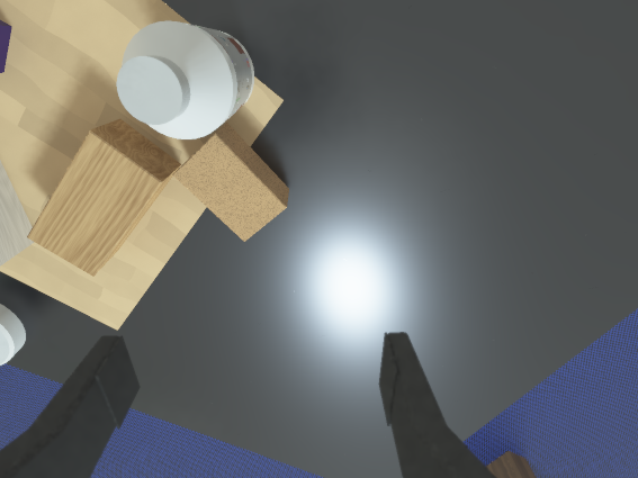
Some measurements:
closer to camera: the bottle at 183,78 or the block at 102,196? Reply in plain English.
The bottle is closest.
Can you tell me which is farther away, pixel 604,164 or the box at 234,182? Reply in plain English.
It's pixel 604,164.
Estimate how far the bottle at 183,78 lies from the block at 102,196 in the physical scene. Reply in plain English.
I'd say 15.5 centimeters.
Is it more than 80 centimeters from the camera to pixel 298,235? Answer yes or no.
no
